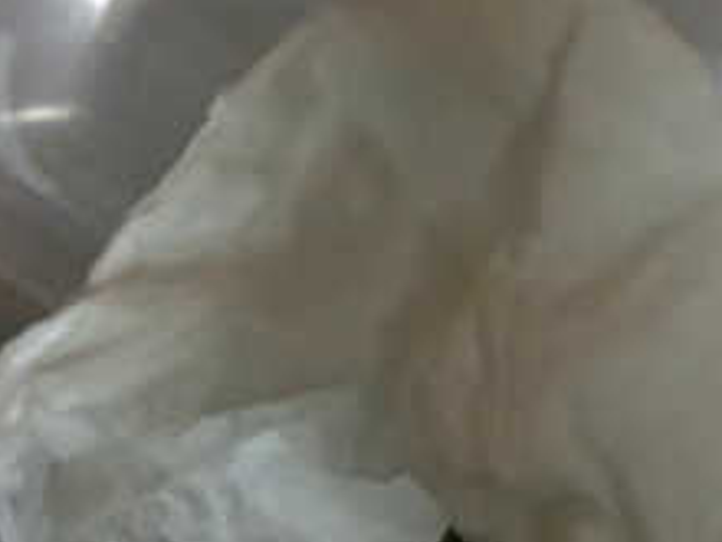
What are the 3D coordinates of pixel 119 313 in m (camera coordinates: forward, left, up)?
(0.118, 0.024, -0.004)

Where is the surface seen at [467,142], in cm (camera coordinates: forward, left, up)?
(10.2, -1.0, 1.2)

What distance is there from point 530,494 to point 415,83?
41 mm

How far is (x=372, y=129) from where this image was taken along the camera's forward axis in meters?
0.11

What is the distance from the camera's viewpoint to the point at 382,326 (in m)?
0.10

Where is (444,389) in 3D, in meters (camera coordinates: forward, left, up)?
(0.095, -0.008, -0.010)

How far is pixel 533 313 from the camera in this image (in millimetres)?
94

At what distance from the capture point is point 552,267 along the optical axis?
0.311 feet

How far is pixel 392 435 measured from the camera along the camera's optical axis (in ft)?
0.34

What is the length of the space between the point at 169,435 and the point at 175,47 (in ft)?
0.53

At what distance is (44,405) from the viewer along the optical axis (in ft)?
0.40

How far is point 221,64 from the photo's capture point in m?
0.26

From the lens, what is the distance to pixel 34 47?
0.27m

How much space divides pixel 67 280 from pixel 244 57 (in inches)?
2.75

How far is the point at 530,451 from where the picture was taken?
0.291 ft

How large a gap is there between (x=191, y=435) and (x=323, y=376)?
0.054ft

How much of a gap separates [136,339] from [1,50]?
17.6 centimetres
